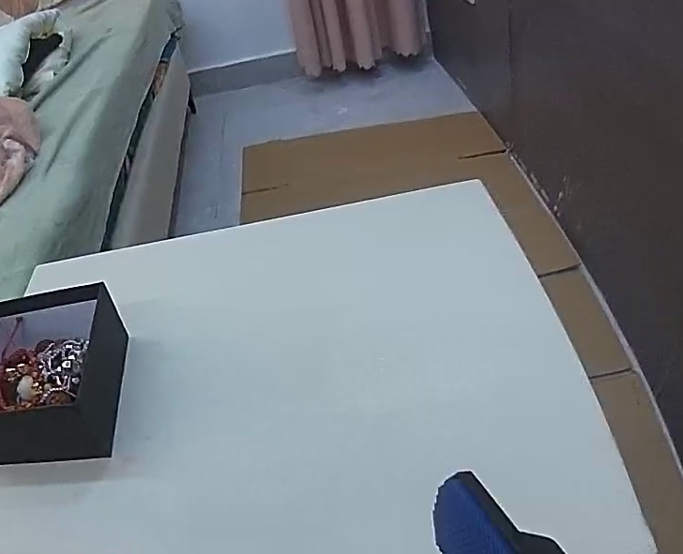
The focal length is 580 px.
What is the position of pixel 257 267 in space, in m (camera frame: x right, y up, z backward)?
(-0.071, 0.008, -0.487)

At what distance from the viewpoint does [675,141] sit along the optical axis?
701mm

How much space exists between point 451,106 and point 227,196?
2.387ft

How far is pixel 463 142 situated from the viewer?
4.873 feet

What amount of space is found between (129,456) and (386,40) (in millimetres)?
1770

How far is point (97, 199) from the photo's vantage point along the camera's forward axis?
0.763 meters

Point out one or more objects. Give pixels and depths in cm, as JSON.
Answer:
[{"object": "white table", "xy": [346, 375], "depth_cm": 39.1}, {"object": "black square box", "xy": [41, 425], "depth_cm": 32.3}]

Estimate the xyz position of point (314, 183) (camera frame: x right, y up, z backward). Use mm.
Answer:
(-62, 232, -1424)

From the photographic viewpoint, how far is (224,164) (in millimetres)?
1557

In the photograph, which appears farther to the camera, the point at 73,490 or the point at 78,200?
the point at 78,200

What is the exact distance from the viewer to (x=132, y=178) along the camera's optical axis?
1016mm

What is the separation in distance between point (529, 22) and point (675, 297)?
648mm

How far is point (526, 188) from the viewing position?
4.278ft

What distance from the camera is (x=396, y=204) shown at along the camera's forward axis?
0.529m

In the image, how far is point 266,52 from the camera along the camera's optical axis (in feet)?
6.233

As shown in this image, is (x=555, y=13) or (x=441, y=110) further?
(x=441, y=110)

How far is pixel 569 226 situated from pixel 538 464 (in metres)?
0.930

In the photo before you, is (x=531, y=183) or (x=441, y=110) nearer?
(x=531, y=183)
